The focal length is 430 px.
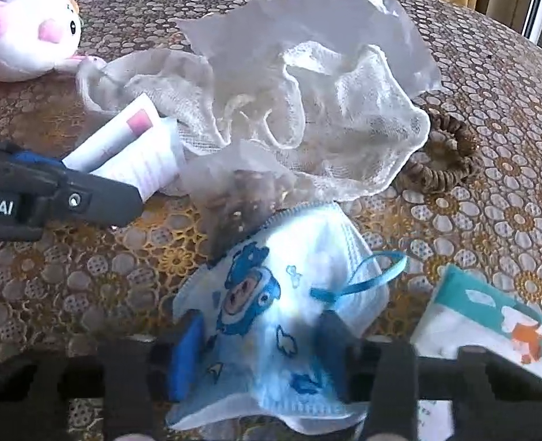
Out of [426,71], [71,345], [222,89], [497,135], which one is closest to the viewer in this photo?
[71,345]

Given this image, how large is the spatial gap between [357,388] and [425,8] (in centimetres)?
47.1

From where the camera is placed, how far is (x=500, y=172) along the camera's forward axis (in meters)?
0.244

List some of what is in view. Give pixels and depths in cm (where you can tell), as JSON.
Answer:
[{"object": "blue cartoon face mask", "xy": [265, 290], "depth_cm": 13.1}, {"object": "white mesh bag", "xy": [288, 106]}, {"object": "brown scrunchie", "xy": [444, 158], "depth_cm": 24.0}, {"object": "tissue pack", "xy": [530, 348], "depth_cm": 13.9}]

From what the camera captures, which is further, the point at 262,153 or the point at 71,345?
the point at 262,153

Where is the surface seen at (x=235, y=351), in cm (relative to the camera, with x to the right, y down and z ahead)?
(-1.0, 3.8, 12.2)

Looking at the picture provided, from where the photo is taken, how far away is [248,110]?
22.8 cm

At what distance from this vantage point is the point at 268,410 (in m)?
0.111

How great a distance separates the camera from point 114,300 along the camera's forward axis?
18.0 centimetres

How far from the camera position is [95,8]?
0.430 meters

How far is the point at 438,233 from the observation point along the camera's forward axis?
0.209 meters

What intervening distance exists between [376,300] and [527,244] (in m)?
0.111

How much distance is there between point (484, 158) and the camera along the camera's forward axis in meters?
0.253

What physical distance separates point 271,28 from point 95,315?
16.2 centimetres

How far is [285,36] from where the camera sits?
20.3 cm

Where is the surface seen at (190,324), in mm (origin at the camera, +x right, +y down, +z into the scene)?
(-23, 30, 120)

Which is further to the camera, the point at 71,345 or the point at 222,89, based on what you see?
the point at 222,89

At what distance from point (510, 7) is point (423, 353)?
1.546 m
